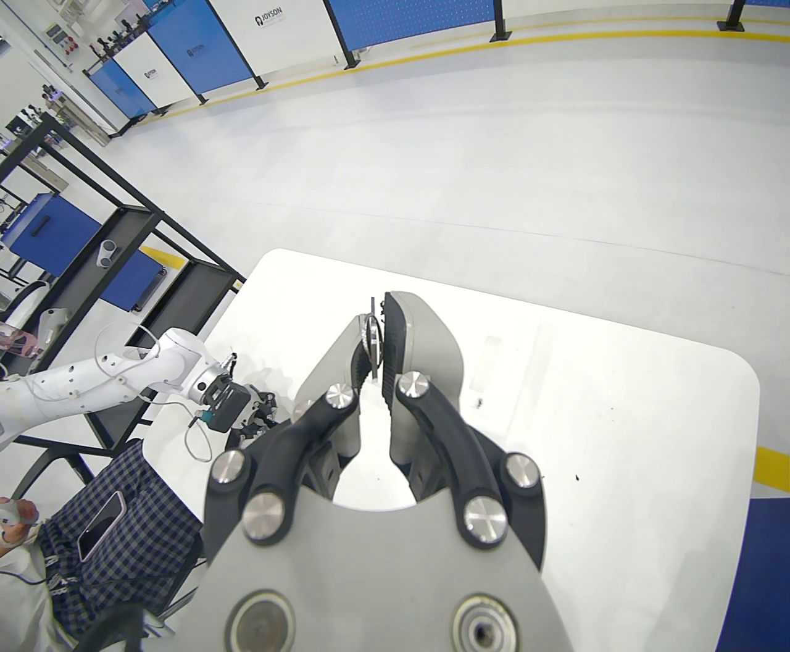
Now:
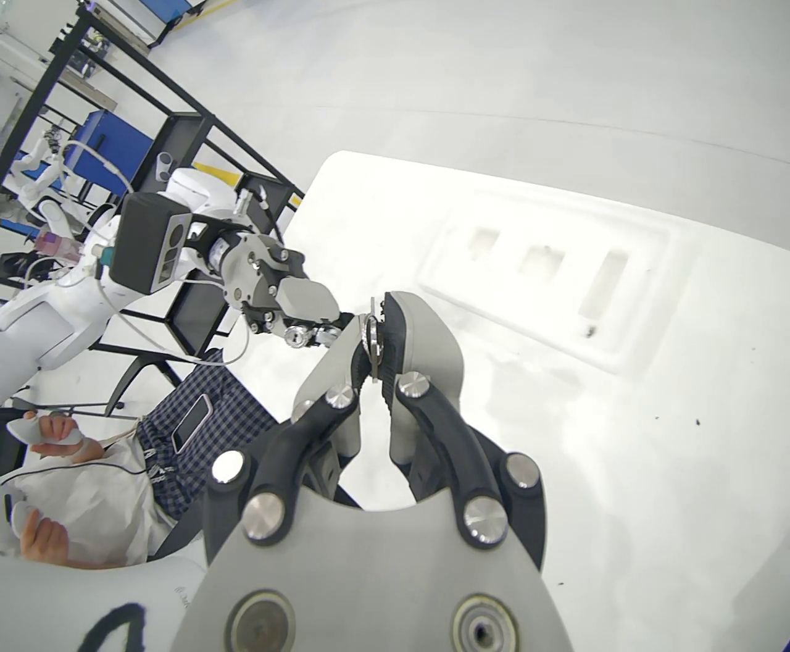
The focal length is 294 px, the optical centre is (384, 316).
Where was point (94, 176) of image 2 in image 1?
[30, 255]
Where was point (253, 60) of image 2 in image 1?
[212, 160]
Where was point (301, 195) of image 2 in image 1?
[243, 280]
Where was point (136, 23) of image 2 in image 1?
[100, 114]
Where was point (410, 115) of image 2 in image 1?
[350, 215]
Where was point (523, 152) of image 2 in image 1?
[444, 248]
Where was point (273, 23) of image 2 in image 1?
[233, 131]
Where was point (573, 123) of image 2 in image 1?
[481, 226]
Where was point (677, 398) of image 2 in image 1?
[555, 456]
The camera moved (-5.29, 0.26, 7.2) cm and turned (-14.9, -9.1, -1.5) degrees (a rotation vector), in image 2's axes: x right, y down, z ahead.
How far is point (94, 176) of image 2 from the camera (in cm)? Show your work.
Same point in image 1: (30, 255)
Lens distortion: too large to triangulate
Depth by eye ≈ 163.1 cm
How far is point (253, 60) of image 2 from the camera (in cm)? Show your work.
Same point in image 1: (212, 160)
Lens distortion: too large to triangulate
Depth by eye ≈ 252.8 cm
